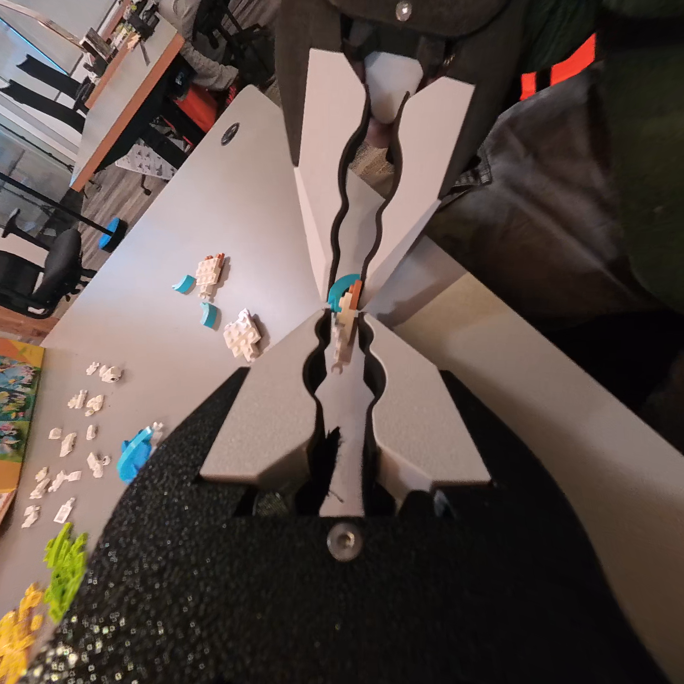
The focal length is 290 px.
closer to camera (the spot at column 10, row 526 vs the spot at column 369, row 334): the spot at column 369, row 334
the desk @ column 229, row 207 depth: 30.9 centimeters
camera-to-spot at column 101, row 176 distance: 455.6 centimeters
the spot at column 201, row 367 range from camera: 24.0 centimeters
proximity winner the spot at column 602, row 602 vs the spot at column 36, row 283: the spot at column 602, row 602
